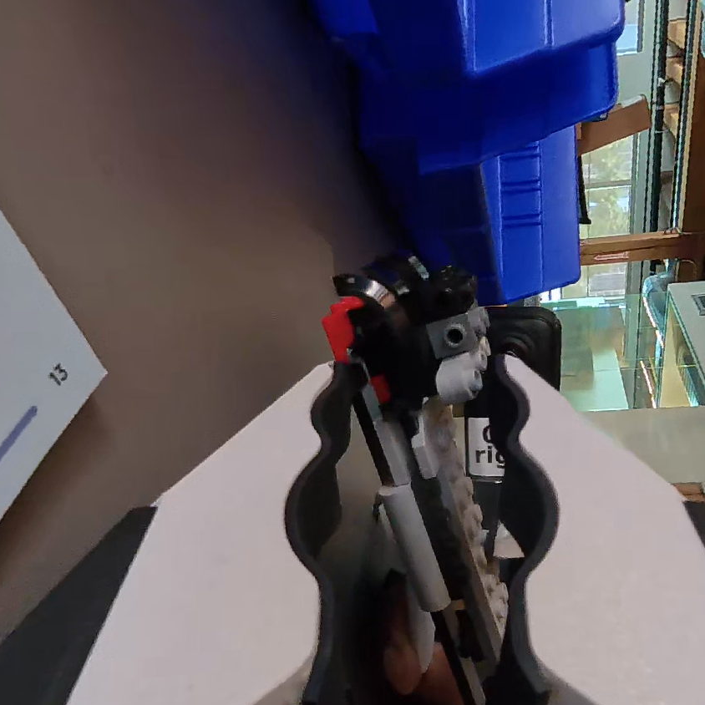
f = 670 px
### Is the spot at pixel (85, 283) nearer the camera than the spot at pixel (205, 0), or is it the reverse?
the spot at pixel (85, 283)

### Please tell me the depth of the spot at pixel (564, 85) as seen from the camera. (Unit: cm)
25.7cm

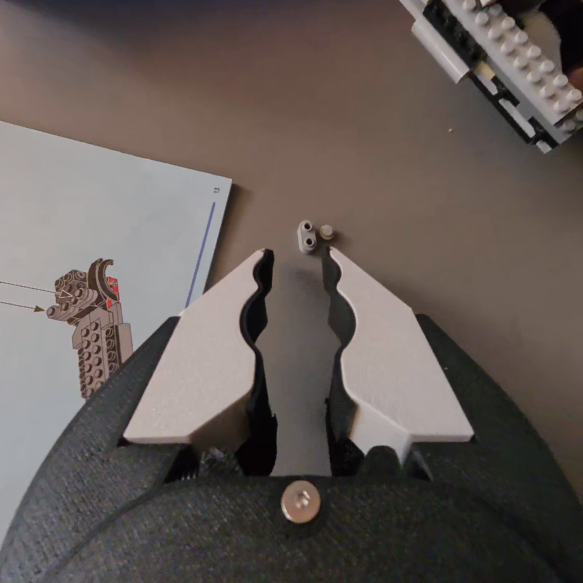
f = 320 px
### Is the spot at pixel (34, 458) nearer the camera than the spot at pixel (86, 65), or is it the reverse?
the spot at pixel (34, 458)

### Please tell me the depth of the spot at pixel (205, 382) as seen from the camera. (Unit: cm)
7.6cm

